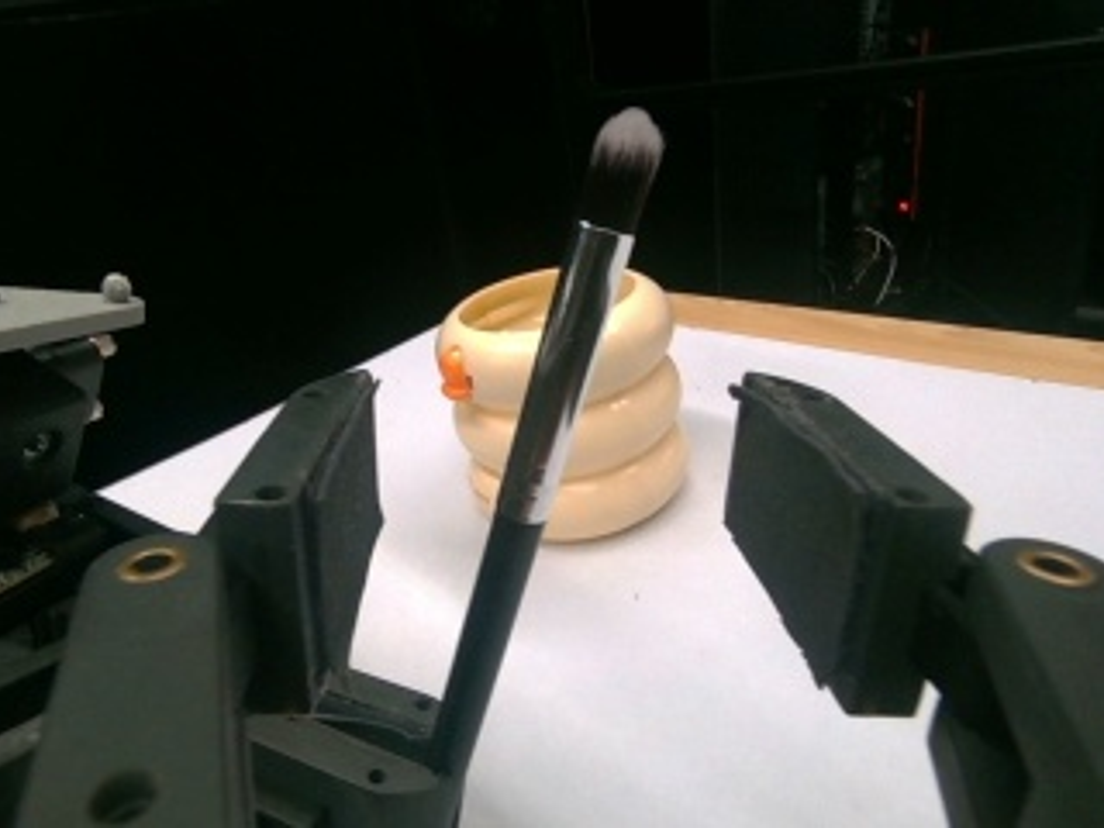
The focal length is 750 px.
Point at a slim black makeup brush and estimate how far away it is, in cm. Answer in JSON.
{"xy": [626, 146], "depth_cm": 8.8}
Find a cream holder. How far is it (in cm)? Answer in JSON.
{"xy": [633, 446], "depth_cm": 30.6}
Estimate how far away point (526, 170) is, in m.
1.337
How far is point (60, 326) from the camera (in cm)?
15.0
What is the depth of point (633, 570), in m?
0.302
